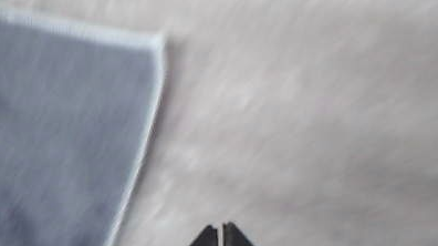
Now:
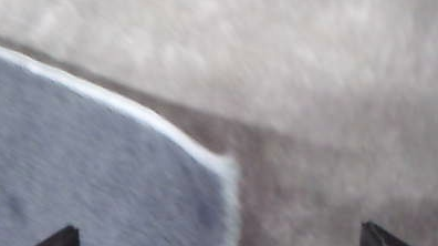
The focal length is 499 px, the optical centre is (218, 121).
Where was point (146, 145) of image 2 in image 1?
[99, 52]
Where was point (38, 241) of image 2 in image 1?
[20, 117]
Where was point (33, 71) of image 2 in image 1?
[10, 17]
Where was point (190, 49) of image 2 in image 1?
out of view
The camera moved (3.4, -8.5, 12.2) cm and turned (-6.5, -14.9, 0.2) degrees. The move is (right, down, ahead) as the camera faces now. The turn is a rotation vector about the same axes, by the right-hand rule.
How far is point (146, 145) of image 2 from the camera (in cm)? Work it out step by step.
Match in image 1: (99, 52)
Lens distortion: small
Corrected for the turn = (99, 52) rotated by (6.5, 14.9, -0.2) degrees = (230, -4)
Shift in y = -4 − 145 = -149 px
Pixels from centre = -4 − 121 = -125 px
Depth = (focal length × move down − pixels from centre × move ahead) / shift = (499 × (-8.5) − (-125) × 12.2) / (-149) = (-4241.5 − (-1525)) / (-149) = -2716.5 / (-149) = 18.2 cm
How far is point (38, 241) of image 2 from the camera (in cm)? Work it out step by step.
Match in image 1: (20, 117)
Lens distortion: small
Corrected for the turn = (20, 117) rotated by (6.5, 14.9, -0.2) degrees = (158, 62)
Shift in y = 62 − 241 = -179 px
Pixels from centre = 62 − 121 = -59 px
Depth = (focal length × move down − pixels from centre × move ahead) / shift = (499 × (-8.5) − (-59) × 12.2) / (-179) = (-4241.5 − (-719.8)) / (-179) = -3521.7 / (-179) = 19.7 cm
